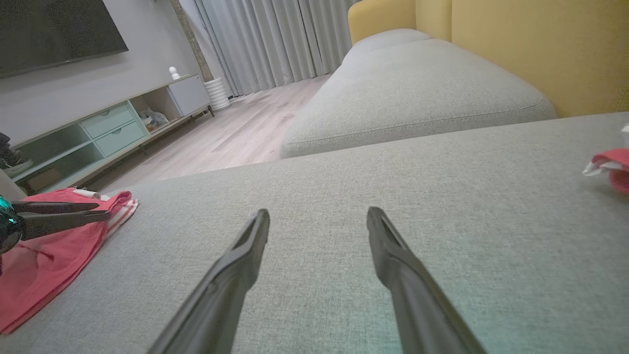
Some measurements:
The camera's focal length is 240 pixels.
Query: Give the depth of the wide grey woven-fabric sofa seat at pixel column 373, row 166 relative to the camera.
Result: 26.9 centimeters
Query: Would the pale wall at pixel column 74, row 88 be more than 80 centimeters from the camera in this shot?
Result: yes
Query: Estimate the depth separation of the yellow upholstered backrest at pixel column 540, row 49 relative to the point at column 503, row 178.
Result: 29.9 centimeters
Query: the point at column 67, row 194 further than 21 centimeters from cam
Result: yes
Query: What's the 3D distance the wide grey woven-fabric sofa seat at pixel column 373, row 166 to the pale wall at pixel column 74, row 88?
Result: 269.1 centimeters
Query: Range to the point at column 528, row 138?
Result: 24.5 centimeters
